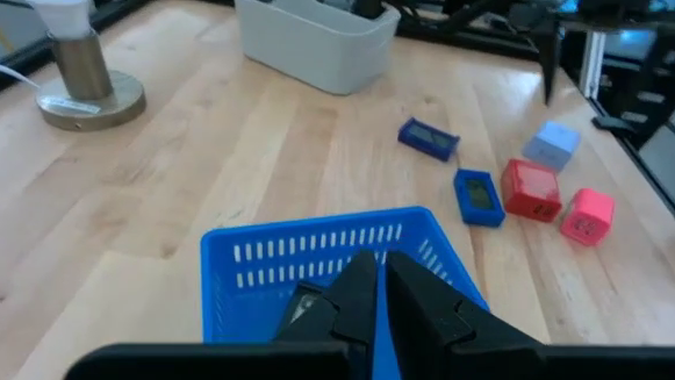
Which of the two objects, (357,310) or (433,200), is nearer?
(357,310)

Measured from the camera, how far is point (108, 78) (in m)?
0.391

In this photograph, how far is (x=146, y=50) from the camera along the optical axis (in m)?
0.517

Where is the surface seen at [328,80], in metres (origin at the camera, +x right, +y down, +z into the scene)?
(-0.011, -0.138, 0.480)

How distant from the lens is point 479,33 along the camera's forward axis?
714 mm

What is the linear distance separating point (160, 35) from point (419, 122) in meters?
0.402

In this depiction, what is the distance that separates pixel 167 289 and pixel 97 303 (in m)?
0.043

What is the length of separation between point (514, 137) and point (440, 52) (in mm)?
256

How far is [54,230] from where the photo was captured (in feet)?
0.930

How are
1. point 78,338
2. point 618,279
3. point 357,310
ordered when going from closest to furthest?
point 357,310, point 78,338, point 618,279

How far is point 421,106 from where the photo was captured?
50.2cm

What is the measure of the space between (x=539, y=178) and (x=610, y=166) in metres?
0.162

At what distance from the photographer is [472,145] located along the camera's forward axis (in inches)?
17.58

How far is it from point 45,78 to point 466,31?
662 mm

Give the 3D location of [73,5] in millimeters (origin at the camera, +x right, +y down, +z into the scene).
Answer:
(-227, -159, 329)

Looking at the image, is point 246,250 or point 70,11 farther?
point 70,11

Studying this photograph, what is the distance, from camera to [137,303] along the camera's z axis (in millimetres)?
249

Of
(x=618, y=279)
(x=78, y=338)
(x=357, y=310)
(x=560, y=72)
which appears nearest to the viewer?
(x=357, y=310)

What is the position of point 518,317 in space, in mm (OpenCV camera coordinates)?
(136, 96, 276)

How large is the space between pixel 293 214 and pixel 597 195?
0.282 m

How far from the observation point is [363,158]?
399 mm

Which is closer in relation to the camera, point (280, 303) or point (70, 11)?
point (280, 303)

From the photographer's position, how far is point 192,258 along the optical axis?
280 mm
